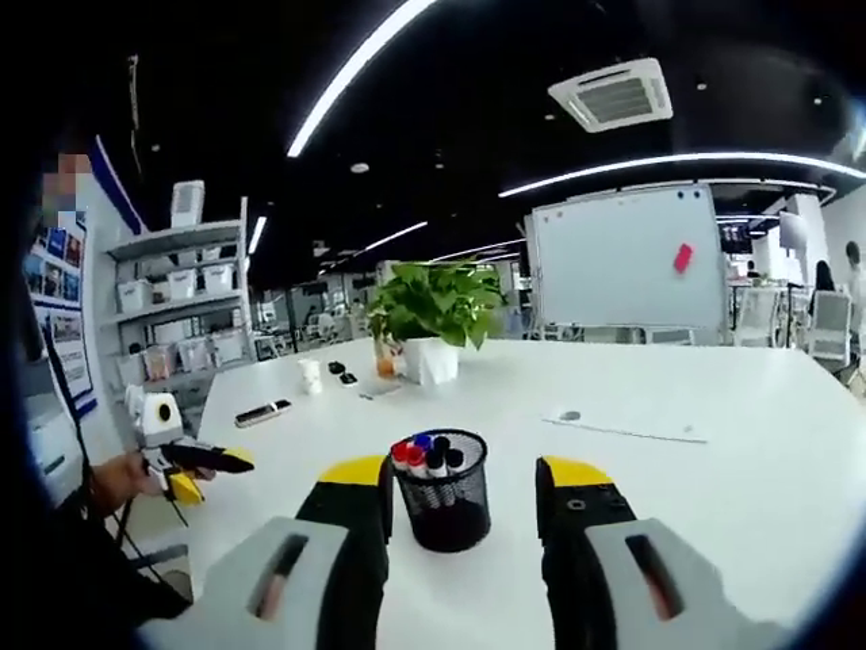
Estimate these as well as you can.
**Question:** Need depth of the pen holder from the camera. (in centimetres)
**Answer:** 20.7 cm

**Question:** The potted plant — depth, in centimetres?
**Answer:** 67.5 cm

**Question:** How wide should I open the fingers to get around the potted plant, in centimetres?
**Answer:** 29.3 cm

**Question:** Next, the distance between the marker at <401, 450> and the pen holder at <449, 513>. (in centimetres)
**Answer:** 7.4 cm

**Question:** Is the marker at <401, 450> nearer to the camera than the whiteboard, or the other way round?
**Answer:** The marker

